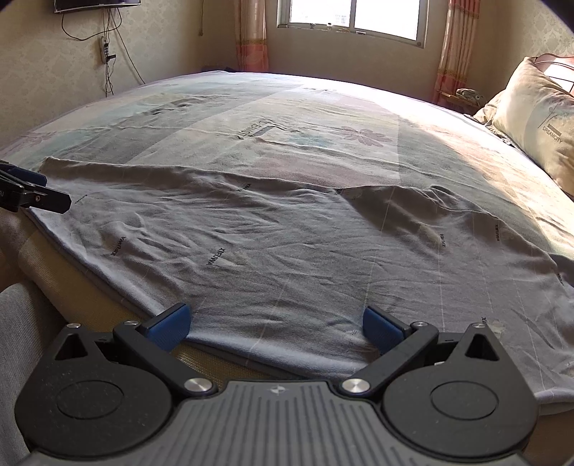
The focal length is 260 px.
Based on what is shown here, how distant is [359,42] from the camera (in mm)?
1862

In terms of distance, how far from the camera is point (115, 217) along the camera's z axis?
21.2 cm

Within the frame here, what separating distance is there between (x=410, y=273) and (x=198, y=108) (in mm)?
553

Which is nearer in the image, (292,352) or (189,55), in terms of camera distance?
(292,352)

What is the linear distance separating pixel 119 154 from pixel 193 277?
0.296 meters

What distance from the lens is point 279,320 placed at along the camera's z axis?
0.484 ft

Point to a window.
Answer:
[352, 18]

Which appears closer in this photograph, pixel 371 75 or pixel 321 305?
pixel 321 305

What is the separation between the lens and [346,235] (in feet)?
0.661

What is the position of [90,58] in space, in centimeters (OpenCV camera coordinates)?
(-125.3, -125.1, 110.7)

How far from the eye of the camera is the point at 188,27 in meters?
1.787

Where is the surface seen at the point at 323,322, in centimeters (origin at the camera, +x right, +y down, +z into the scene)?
(2.6, 4.3, 14.7)

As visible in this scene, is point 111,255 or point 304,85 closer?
point 111,255

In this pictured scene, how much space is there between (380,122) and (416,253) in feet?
1.445

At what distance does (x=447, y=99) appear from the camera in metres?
1.420

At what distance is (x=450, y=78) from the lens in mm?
1612

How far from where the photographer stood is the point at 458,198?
0.243 meters

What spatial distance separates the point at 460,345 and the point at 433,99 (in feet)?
8.549
